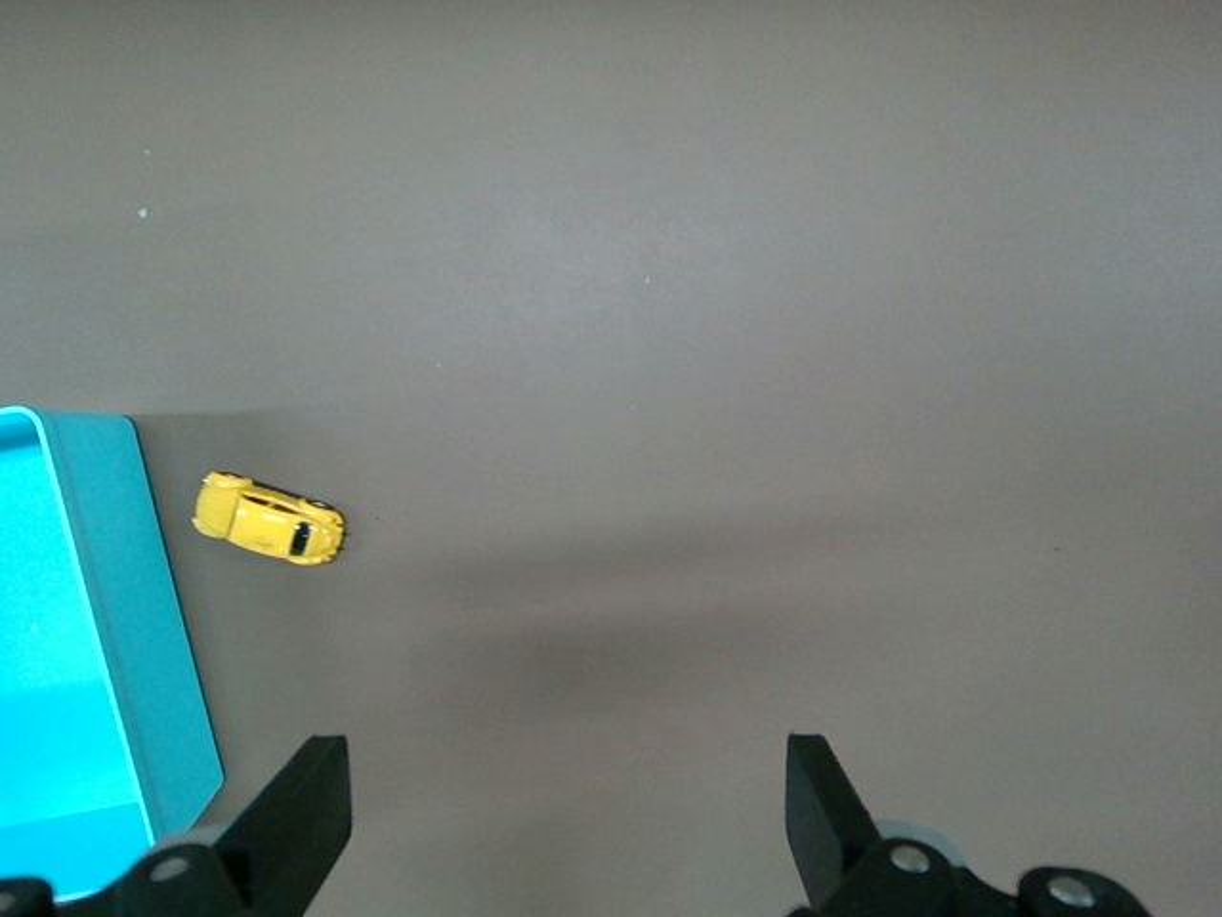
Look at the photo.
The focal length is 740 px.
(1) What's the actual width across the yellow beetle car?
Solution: 47 mm
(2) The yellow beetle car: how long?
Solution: 104 mm
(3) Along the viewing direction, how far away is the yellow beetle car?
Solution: 519 mm
